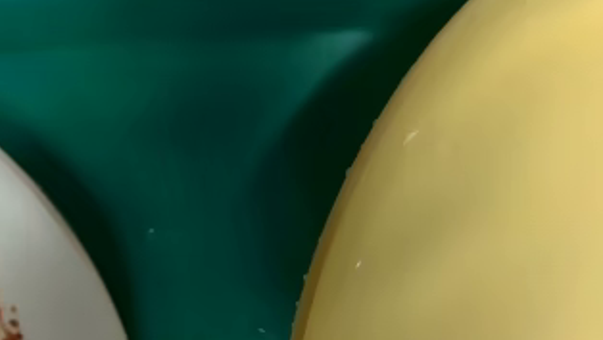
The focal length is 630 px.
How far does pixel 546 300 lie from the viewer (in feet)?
0.378

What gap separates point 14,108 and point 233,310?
73 mm

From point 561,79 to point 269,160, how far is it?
0.224ft

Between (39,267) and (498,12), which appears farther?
(39,267)

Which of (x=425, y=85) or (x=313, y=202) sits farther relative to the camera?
(x=313, y=202)

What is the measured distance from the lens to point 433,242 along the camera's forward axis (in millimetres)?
105

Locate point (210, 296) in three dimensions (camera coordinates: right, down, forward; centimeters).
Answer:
(-2.3, 3.2, 15.6)

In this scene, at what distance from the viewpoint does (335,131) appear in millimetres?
150

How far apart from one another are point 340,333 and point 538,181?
44 mm

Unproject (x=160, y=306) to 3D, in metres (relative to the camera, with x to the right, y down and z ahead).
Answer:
(-0.036, 0.035, 0.156)

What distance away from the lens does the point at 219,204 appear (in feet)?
0.500

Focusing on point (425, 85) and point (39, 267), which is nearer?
point (425, 85)

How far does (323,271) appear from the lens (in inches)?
3.86

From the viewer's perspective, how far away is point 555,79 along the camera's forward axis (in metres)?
0.109

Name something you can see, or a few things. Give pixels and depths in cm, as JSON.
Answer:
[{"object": "teal tray", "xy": [204, 72], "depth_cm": 14.8}]

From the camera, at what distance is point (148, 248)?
6.07 inches

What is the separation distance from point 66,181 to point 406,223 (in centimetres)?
9.0

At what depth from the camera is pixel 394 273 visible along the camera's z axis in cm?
10.3
